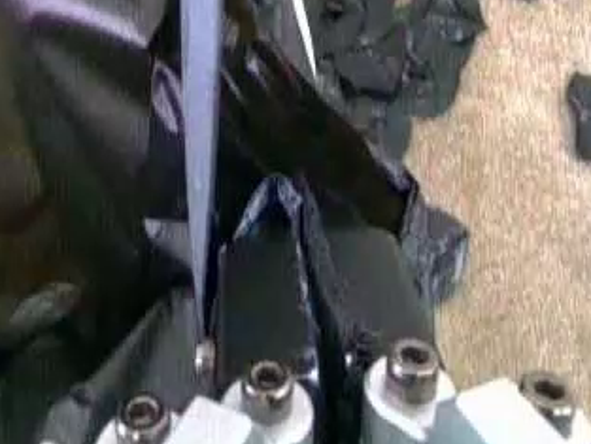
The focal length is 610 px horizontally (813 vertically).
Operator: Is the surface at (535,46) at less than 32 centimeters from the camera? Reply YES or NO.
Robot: NO
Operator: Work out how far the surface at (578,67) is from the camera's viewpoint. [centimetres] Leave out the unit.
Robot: 49.7
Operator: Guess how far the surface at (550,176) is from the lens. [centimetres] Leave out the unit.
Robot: 47.1
